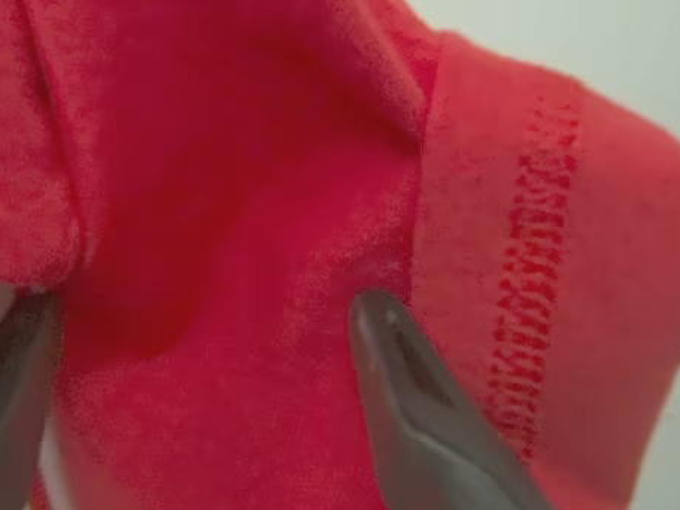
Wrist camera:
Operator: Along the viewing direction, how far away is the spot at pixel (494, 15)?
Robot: About 57.5 cm
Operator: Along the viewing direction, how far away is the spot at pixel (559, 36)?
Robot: About 56.0 cm
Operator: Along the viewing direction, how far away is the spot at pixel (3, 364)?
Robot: About 8.8 cm
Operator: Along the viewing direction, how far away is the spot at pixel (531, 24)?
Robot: About 56.6 cm
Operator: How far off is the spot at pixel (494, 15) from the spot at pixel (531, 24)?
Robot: About 2.8 cm
